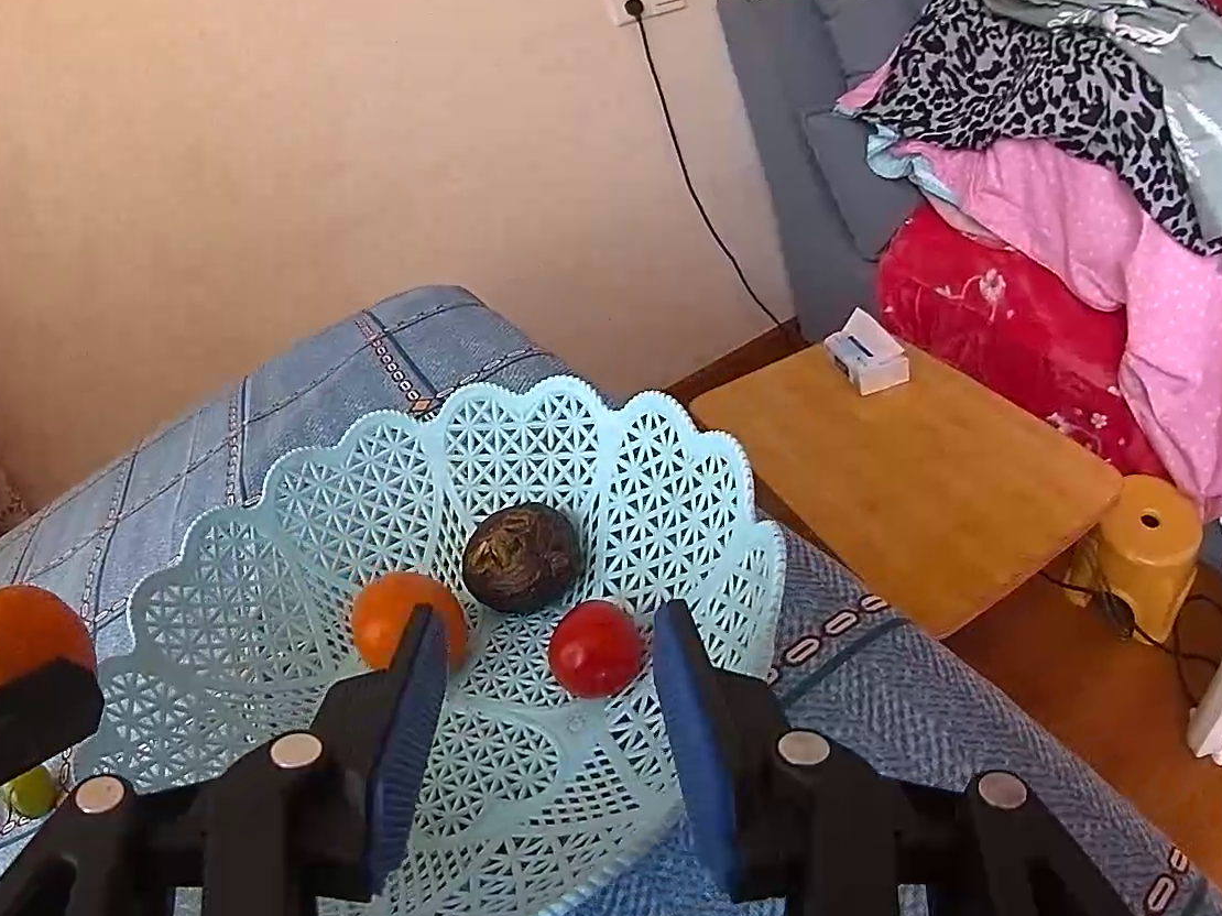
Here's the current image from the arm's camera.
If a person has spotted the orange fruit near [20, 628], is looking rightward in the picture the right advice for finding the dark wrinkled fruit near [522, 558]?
Yes.
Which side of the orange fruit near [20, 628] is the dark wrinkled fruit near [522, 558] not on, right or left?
Left.
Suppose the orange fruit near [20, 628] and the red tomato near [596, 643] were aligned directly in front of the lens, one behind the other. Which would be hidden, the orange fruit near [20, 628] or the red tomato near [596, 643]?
The red tomato.
